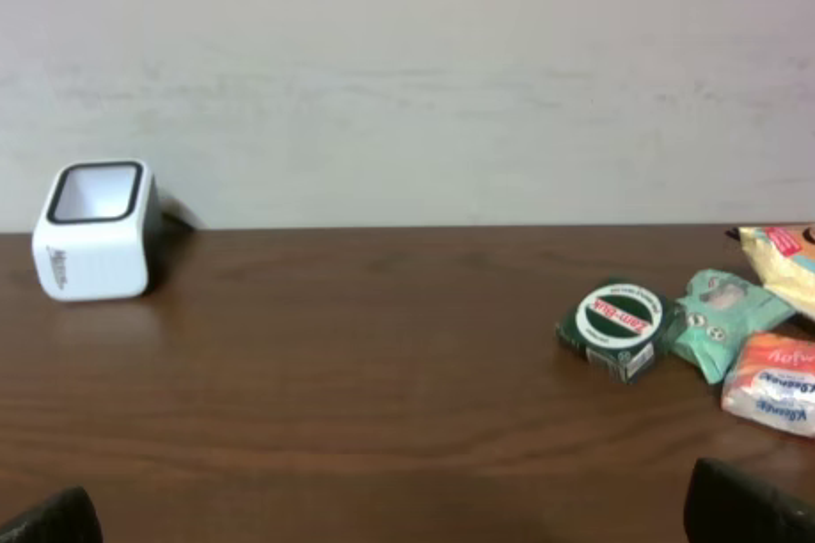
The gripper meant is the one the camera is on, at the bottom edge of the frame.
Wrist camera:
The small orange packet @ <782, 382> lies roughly 34.4 cm from the fingertips.
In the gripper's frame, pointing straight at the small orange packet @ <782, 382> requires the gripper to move down.
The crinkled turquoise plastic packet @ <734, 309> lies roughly 40.6 cm from the fingertips.
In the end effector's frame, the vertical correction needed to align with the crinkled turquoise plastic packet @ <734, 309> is 9.4 cm down.
